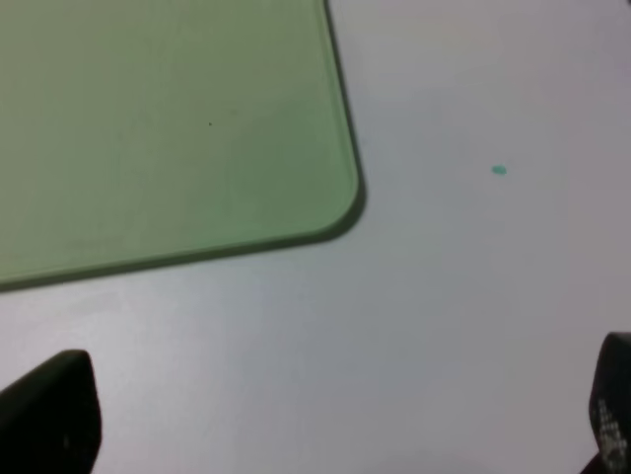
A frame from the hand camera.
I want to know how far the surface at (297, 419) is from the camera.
~13.0 inches
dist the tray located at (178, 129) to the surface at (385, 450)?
~9.0 inches
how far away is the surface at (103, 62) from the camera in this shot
~15.8 inches
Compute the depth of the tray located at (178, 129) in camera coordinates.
~15.1 inches
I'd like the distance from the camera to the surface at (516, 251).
~14.0 inches
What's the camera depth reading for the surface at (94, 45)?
~15.9 inches
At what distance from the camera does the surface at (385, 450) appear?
~12.7 inches
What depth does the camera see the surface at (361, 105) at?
~15.3 inches
